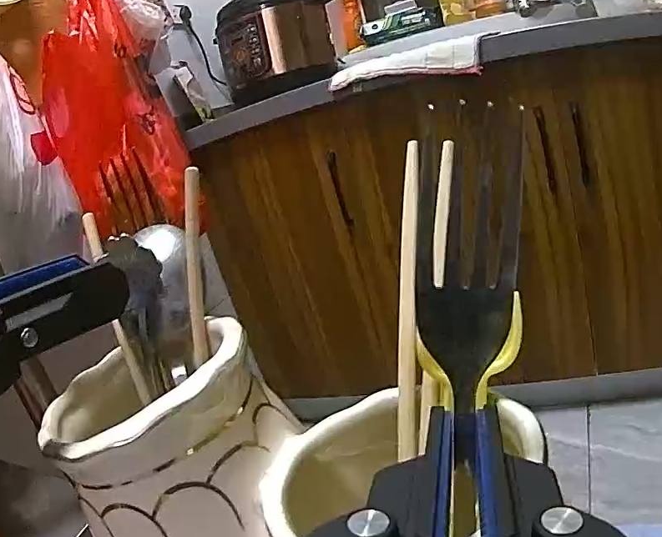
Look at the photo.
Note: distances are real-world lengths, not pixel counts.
The distance of pixel (x=628, y=33) from pixel (x=538, y=306) is about 546 millimeters.
The actual distance between pixel (x=520, y=464) and pixel (x=442, y=270) is close to 65 millimeters.
The image puts pixel (x=442, y=270) at a depth of 143 millimeters.
Comparing pixel (x=520, y=464) and pixel (x=538, y=306), the smaller distance from the camera belongs to pixel (x=520, y=464).
In camera coordinates, pixel (x=225, y=205) has a depth of 1141 millimeters.
The camera is separated from pixel (x=125, y=26) by 827 millimeters.
Measured point to point, pixel (x=225, y=205) and pixel (x=125, y=26) are 464 millimeters apart.
